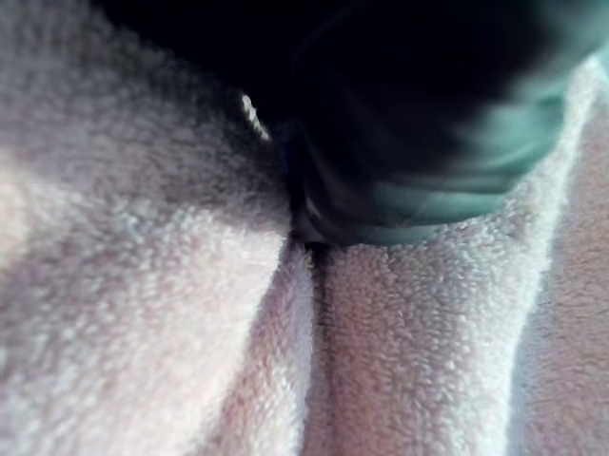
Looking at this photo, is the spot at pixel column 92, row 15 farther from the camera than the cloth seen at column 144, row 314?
no

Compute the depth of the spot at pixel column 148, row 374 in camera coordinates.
Looks like 2.8 in.

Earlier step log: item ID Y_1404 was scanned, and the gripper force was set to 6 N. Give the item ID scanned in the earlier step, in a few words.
The item ID was Y_1404

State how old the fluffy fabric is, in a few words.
Can't tell from a photo

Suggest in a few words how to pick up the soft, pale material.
Pinch a fold and lift gently

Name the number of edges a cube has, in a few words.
Twelve edges

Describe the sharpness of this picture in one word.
Blurry

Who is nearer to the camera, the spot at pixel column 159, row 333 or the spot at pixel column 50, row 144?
The spot at pixel column 50, row 144, it seems.

